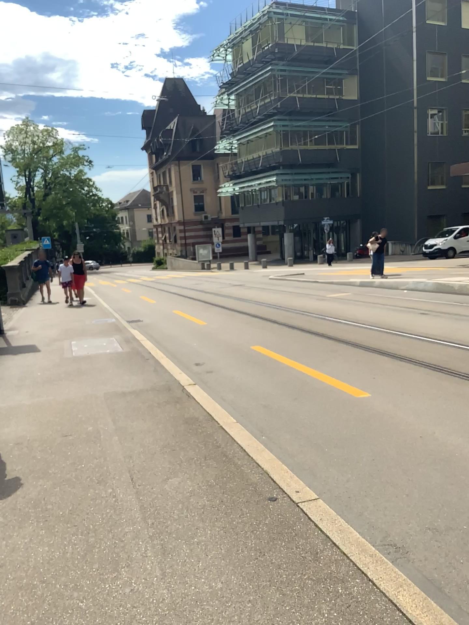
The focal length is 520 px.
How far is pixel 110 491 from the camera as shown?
318 centimetres

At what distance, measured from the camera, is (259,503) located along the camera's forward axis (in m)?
2.95

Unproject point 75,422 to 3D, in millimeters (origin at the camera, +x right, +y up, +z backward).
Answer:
(-1356, -1004, -4488)

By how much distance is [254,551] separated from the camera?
8.12ft

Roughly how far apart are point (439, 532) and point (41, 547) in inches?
79.7

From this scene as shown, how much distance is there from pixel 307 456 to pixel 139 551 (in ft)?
4.94

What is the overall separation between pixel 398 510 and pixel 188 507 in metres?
1.17

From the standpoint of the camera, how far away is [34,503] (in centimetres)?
306

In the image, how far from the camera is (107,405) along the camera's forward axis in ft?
16.1

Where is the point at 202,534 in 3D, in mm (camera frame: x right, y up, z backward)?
(-156, -1161, -2645)

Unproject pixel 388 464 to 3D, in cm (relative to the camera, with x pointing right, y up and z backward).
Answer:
(104, -106, -349)

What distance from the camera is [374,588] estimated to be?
219 cm

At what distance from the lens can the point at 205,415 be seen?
448 cm

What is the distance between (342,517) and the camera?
2865 mm

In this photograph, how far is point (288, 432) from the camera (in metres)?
4.14
